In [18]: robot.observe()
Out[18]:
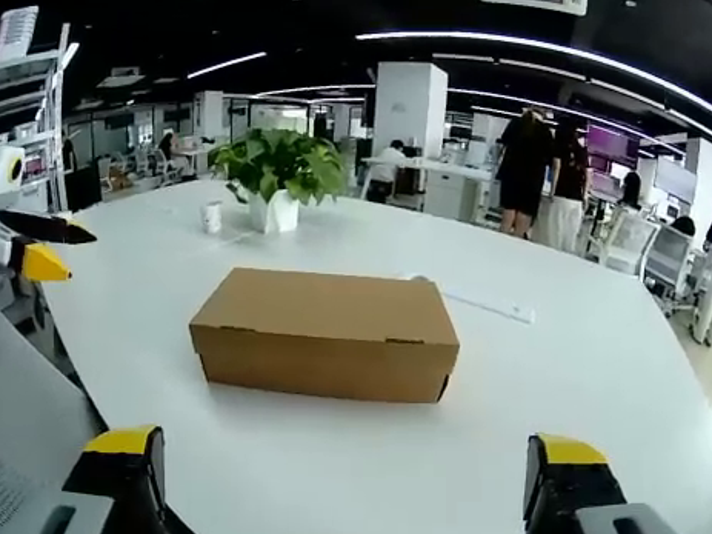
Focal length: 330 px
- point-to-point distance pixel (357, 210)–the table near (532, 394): 3 feet
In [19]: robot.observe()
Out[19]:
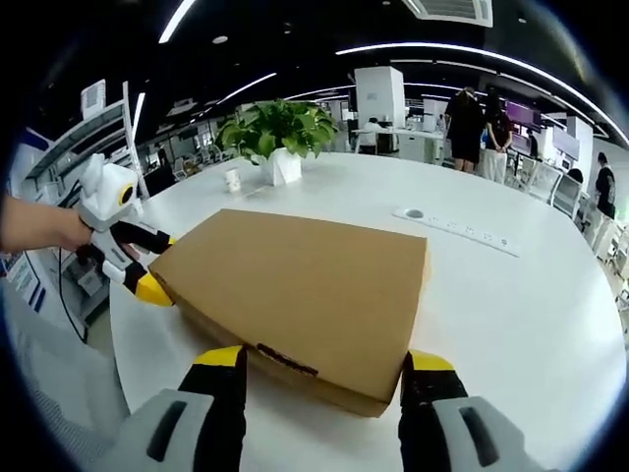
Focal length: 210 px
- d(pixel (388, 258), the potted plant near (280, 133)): 2 feet
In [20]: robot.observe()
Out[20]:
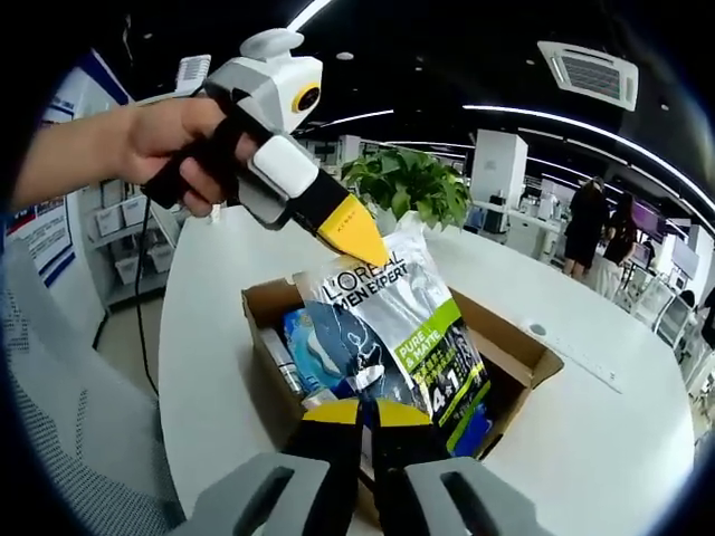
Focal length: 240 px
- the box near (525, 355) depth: 1 foot
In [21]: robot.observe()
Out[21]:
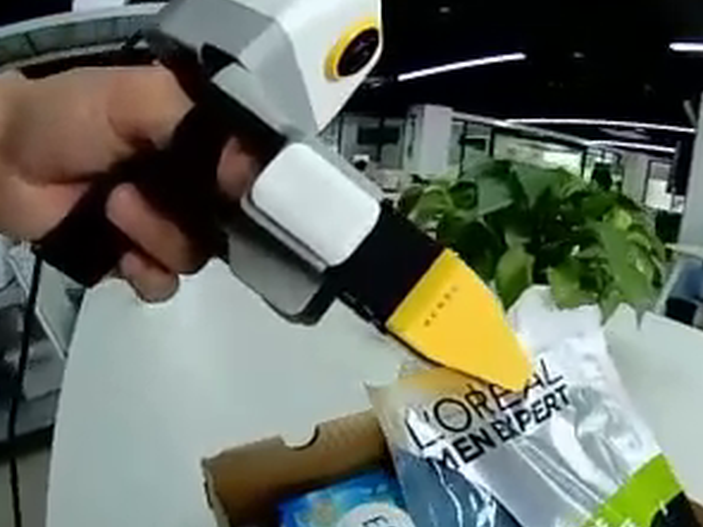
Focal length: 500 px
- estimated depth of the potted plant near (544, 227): 2 feet
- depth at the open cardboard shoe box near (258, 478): 1 foot
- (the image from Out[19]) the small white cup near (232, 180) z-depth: 2 feet
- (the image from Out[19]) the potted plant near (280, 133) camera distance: 2 feet
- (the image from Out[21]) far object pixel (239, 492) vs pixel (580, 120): pixel (580, 120)
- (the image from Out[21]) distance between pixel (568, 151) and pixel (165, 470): 22 feet
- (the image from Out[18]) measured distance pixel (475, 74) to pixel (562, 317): 21 feet
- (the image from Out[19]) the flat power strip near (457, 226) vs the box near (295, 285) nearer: the box
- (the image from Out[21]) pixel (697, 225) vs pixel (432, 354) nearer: pixel (432, 354)
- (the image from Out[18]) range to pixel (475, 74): 18 feet
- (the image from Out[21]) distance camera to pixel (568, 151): 20 feet
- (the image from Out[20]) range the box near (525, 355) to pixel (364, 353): 1 foot
